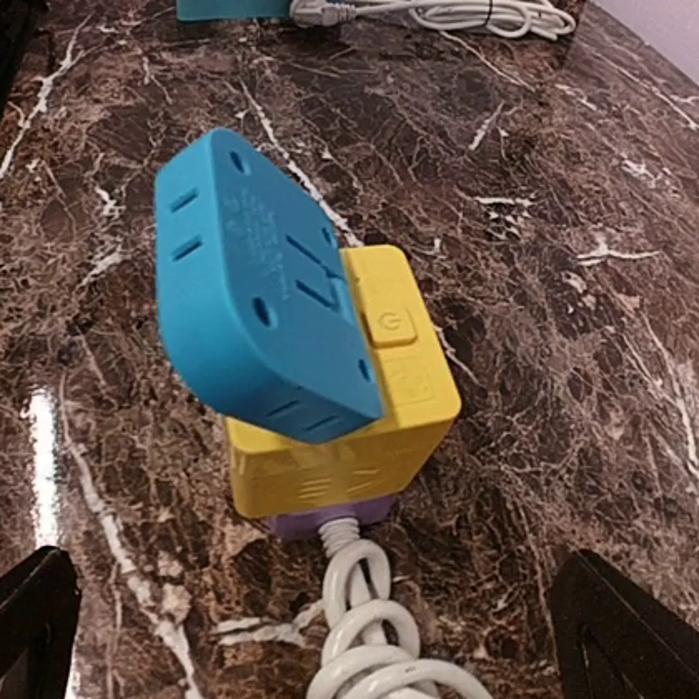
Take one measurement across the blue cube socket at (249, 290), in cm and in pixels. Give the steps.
True size ≈ 6.5 cm
Endpoints: (204, 137), (293, 438)
Size in the image = sqrt((293 - 204)^2 + (438 - 137)^2) = 314 px
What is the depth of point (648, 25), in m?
0.610
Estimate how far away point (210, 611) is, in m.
0.180
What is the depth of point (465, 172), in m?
0.353
